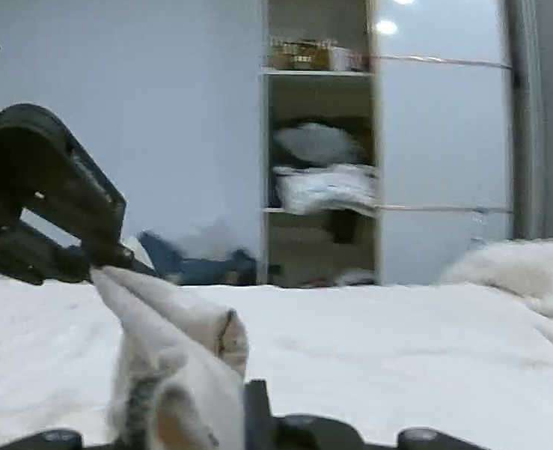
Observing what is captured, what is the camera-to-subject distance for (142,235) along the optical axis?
2435 mm

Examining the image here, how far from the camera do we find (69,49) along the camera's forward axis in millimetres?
2620

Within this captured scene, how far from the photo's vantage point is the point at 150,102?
2583 mm

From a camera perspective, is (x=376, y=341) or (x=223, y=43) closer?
(x=376, y=341)

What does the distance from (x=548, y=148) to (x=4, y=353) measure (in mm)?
2075

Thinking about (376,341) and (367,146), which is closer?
(376,341)

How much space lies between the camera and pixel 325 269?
7.712ft

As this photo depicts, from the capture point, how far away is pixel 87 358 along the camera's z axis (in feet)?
2.921

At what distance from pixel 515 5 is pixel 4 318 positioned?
90.14 inches

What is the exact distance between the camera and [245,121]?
254.2 cm

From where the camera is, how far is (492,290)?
53.52 inches

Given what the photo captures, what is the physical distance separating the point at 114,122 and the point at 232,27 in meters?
0.729

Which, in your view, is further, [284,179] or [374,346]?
[284,179]

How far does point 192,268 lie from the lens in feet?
7.549

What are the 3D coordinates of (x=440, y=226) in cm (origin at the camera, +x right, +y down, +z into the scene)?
(65.5, -0.1, 217.2)

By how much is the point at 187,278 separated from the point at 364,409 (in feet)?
5.374

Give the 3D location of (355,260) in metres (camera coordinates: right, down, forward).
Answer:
(0.329, 0.144, 2.322)
